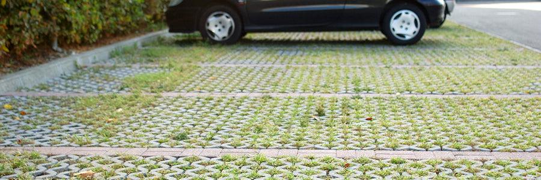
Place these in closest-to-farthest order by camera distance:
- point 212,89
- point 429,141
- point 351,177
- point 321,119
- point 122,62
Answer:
point 351,177 < point 429,141 < point 321,119 < point 212,89 < point 122,62

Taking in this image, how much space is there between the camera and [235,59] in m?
8.68

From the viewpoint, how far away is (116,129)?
457cm

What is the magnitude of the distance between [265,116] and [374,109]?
1042 mm

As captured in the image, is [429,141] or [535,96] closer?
[429,141]

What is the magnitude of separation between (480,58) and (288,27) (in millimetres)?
3525

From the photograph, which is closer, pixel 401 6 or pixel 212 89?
pixel 212 89

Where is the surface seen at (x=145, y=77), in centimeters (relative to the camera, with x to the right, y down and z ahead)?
(-163, -17, 709)

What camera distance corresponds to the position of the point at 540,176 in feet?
10.9

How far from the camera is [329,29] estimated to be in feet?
32.9

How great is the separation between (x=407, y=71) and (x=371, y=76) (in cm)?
62

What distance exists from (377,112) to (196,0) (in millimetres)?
6195

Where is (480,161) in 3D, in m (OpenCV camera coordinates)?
(1.39, 0.48, 3.59)

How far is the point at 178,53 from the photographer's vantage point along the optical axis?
373 inches

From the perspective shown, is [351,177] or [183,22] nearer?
[351,177]

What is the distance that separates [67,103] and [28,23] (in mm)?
2022

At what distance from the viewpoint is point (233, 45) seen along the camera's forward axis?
10438 mm

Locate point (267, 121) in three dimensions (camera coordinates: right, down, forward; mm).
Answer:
(-29, 275, 4719)

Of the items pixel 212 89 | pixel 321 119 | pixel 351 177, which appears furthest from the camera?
pixel 212 89

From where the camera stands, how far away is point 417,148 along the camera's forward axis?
388 cm

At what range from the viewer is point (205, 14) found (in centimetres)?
1037

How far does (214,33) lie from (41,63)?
360cm

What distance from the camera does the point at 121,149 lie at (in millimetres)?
4039
